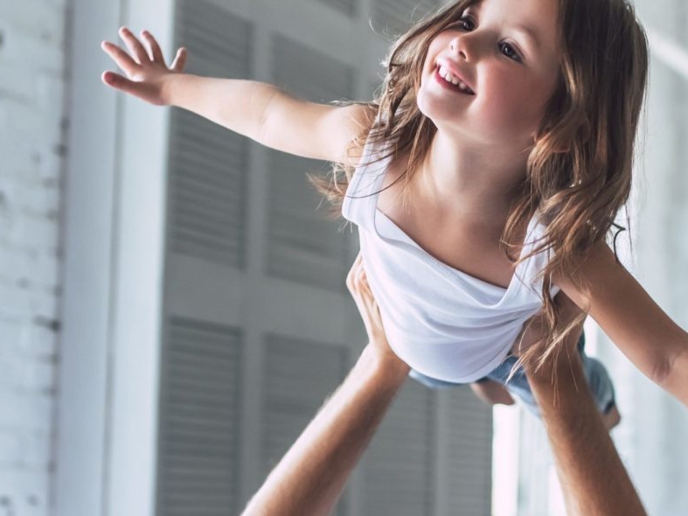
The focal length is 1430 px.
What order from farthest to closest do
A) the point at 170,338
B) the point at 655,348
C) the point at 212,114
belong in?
the point at 170,338 → the point at 212,114 → the point at 655,348

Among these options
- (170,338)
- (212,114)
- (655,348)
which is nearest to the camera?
(655,348)

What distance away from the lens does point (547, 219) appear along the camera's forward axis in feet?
4.97

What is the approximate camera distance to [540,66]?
1524mm

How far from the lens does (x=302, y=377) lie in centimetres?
344

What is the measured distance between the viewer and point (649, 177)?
215 inches

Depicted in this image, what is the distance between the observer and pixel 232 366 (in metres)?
3.22

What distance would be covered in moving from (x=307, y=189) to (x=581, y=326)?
6.15 ft

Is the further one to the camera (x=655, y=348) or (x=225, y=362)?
(x=225, y=362)

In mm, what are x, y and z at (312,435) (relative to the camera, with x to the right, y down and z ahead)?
(-38, 212, 1714)

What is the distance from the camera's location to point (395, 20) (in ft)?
12.4

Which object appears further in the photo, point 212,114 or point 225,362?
point 225,362

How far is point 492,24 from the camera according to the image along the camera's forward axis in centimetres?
156

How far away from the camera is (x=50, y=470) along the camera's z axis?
10.5 feet

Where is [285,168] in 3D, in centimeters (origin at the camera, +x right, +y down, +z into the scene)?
(-14, -22, 345)

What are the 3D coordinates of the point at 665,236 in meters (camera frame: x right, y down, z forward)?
(1.24, -0.08, 5.67)

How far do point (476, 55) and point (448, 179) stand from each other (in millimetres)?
152

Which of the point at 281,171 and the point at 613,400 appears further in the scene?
the point at 281,171

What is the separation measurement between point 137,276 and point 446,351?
157 cm

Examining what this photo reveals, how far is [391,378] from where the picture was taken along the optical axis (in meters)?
1.74

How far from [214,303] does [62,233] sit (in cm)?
40

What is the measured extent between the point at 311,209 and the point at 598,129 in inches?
79.4

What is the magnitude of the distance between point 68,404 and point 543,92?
1918 mm
